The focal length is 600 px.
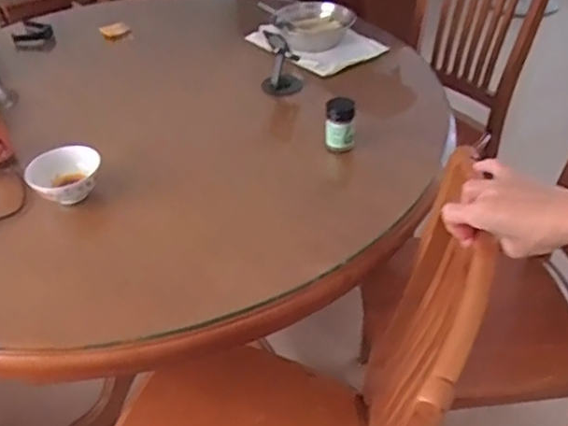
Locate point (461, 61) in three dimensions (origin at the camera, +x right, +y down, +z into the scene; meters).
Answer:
(0.566, -0.485, 1.925)

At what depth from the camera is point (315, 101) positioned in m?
1.238

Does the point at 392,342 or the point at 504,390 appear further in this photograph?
the point at 504,390

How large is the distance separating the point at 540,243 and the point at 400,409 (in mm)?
320

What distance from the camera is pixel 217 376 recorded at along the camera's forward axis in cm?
100.6

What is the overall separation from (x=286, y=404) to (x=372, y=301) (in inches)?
12.57

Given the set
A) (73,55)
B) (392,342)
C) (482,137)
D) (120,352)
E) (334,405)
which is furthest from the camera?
(482,137)

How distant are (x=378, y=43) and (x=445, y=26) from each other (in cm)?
66.5

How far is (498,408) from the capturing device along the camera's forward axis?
111.4 cm

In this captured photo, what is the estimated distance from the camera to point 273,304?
0.807 meters

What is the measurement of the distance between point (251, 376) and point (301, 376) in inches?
4.08

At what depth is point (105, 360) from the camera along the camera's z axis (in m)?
0.744

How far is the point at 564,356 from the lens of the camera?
1158mm

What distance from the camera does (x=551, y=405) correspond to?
1.130 metres

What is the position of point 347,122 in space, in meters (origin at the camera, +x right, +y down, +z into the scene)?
(0.102, -0.144, 0.958)

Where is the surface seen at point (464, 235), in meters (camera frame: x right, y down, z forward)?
(0.184, 0.023, 0.608)

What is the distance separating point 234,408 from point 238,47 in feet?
2.797

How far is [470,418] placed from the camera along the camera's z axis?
1.111m

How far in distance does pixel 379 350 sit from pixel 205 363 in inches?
11.61

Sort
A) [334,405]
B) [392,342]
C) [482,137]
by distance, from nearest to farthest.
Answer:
[392,342] → [334,405] → [482,137]

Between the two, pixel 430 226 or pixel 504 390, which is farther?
pixel 504 390

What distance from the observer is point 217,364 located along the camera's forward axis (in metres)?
1.018

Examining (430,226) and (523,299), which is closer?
(430,226)
